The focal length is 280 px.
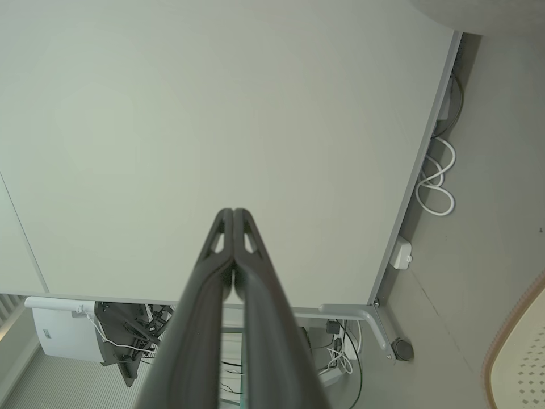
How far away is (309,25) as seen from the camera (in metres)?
0.595

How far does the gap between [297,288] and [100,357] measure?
38.45 inches

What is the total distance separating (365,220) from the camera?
85.8 cm

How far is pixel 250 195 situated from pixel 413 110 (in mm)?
453

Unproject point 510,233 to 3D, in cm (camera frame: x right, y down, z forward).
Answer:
(46.8, 5.8, 59.1)

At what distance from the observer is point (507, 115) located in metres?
0.599

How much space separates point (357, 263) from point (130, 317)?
3.626ft

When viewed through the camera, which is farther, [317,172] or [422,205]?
[422,205]

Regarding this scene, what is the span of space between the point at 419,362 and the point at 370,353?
35.2cm

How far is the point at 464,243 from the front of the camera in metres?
0.713

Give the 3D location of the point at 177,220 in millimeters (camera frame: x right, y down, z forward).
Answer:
(-284, 47, 804)

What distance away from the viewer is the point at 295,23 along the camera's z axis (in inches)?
23.18

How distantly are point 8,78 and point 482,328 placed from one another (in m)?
1.232

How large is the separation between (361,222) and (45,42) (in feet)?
3.050

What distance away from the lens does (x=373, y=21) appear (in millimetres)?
604

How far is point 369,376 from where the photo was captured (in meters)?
1.178

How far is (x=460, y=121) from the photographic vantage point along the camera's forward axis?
2.376 ft

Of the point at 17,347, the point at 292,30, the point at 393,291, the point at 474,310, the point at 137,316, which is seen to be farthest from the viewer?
the point at 17,347

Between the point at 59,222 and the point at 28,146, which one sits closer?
the point at 28,146

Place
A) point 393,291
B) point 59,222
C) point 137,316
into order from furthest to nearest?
point 137,316 → point 393,291 → point 59,222

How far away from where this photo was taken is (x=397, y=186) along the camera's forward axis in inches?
31.83

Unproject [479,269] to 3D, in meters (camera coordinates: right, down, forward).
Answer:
(0.458, 0.145, 0.663)

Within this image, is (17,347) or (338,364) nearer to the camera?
(338,364)
